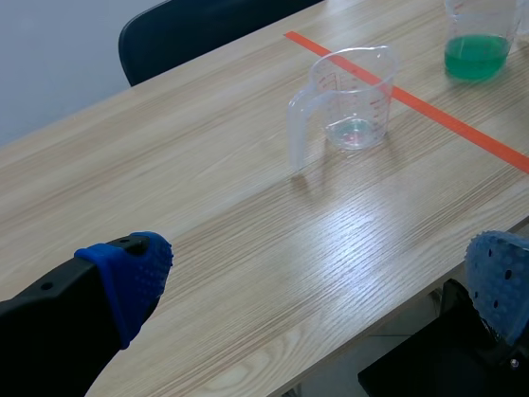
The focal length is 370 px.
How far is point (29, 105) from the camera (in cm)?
77.5
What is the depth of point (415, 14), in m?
0.626
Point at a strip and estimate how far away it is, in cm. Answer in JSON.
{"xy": [510, 155], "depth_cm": 39.0}
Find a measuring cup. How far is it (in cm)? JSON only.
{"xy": [355, 110], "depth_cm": 39.2}
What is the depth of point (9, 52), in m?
0.729
